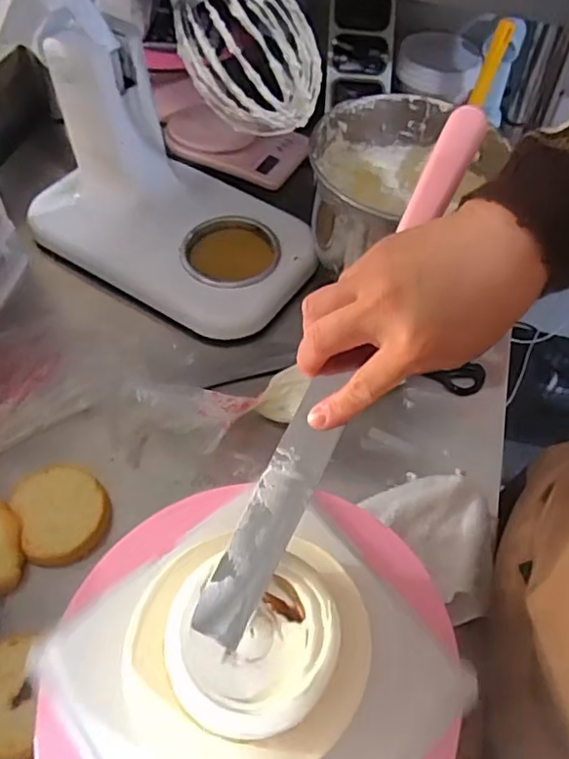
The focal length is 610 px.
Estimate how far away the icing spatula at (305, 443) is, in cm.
37.0
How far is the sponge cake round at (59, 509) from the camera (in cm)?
61.1
